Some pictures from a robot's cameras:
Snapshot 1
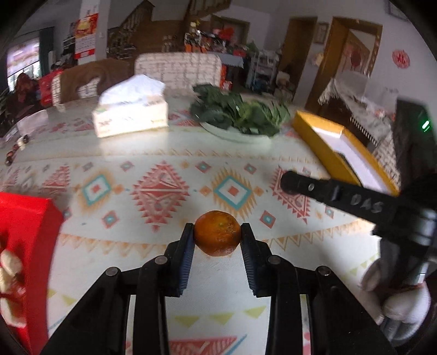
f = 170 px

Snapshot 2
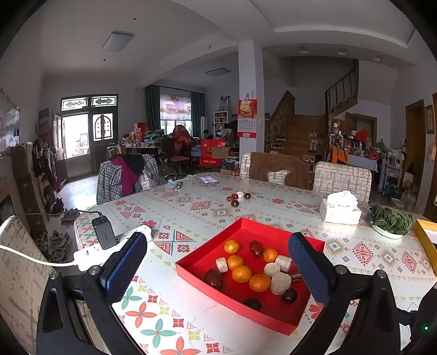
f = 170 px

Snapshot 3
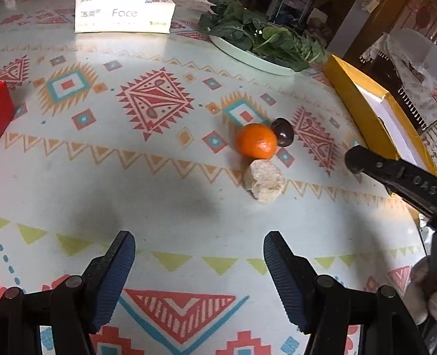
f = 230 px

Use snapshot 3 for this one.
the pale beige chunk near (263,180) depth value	16.8 centimetres.
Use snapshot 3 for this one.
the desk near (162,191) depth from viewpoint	15.6 centimetres.
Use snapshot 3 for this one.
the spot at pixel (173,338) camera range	10.6 centimetres.
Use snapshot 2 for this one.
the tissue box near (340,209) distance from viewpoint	42.5 centimetres.
